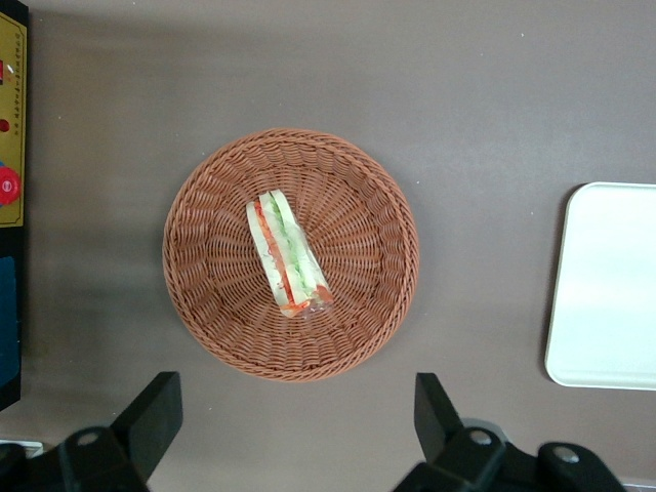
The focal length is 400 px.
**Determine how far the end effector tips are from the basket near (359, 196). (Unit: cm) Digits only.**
33.9

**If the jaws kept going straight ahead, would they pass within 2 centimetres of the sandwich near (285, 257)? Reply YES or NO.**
NO

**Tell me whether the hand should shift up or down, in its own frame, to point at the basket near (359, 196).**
up

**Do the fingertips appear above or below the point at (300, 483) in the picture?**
above

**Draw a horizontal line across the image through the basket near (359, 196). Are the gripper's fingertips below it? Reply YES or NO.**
YES

